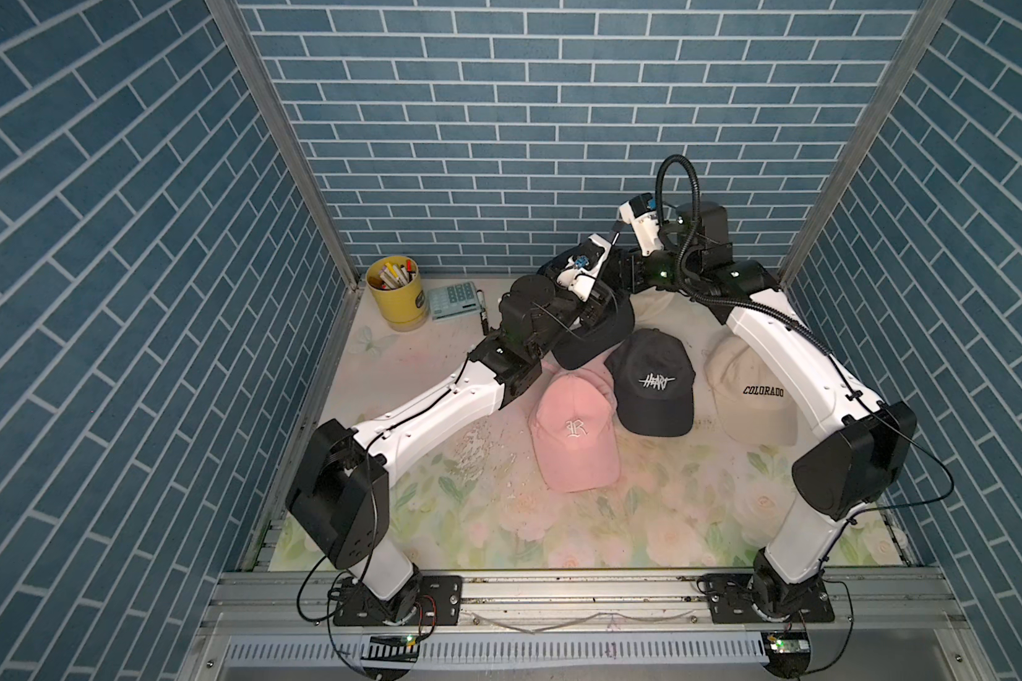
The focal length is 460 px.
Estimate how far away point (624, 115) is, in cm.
92.4
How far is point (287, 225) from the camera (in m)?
0.98
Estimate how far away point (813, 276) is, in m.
1.16
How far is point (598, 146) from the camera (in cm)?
98.0
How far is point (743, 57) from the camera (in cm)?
84.6
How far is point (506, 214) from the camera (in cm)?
112.2
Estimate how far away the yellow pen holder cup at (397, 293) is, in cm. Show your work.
Real size ≈ 12.1 cm
Endpoints: (369, 293), (425, 293)
Size in the image = 425 - 369 = 56 px
Depth = focal length × real size / size in the image = 460 × 12.1 / 56 = 99.4 cm
